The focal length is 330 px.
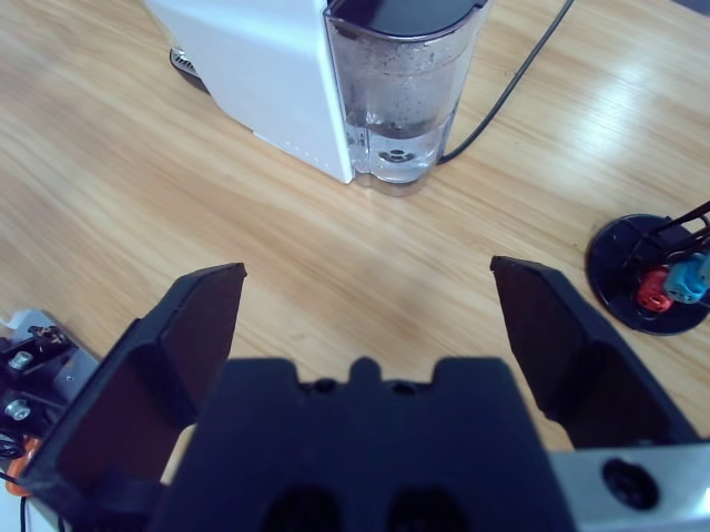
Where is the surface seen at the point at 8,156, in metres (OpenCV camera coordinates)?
(-0.428, -0.150, 0.377)

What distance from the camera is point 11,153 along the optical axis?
37.8 cm

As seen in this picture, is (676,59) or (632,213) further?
(676,59)

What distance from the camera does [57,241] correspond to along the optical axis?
34.1 centimetres

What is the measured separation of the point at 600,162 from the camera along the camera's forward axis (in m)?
0.324

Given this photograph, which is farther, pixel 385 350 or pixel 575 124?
pixel 575 124

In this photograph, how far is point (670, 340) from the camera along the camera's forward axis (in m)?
0.276

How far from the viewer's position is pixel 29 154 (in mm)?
374

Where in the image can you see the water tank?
(402,93)

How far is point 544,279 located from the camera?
9.1 centimetres

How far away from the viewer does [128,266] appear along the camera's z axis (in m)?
0.328

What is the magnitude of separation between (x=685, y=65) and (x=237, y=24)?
464mm

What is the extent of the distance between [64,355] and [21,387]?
0.039 metres

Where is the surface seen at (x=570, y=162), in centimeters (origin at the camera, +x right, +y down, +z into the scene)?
(20.5, -11.9, 32.6)

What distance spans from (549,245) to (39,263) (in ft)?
1.680

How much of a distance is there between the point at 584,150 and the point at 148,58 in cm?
51.4

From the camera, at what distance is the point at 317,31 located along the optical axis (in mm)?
185

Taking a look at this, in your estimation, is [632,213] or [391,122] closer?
[391,122]
